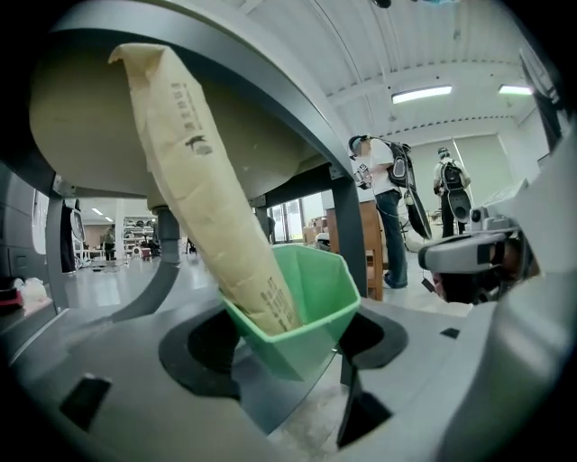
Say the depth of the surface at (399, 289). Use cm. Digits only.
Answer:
95.0
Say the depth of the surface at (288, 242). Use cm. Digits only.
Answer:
544.0
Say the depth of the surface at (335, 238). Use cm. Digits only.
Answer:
104.8
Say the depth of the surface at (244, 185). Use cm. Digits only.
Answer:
26.0
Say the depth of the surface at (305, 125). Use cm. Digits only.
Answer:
13.9
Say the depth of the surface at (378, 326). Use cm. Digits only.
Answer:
6.5
